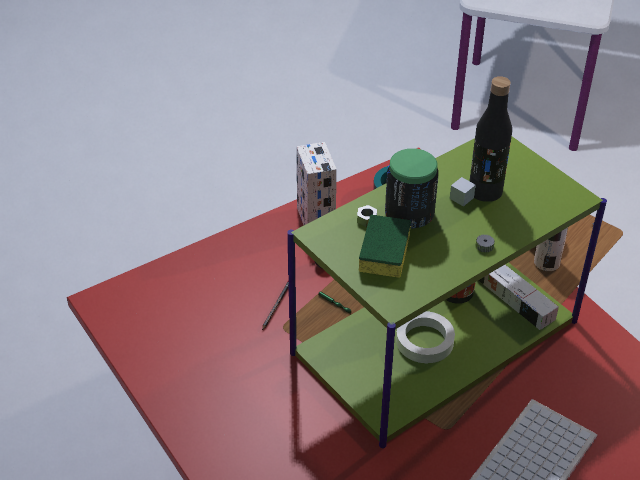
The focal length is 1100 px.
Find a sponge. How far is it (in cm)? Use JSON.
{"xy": [384, 246], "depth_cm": 177.3}
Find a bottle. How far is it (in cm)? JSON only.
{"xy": [492, 144], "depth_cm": 181.6}
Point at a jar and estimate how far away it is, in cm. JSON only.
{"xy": [412, 186], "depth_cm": 178.4}
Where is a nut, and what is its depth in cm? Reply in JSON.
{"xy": [365, 213], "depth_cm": 187.2}
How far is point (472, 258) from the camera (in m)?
1.802
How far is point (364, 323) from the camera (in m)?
2.094
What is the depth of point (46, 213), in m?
3.251
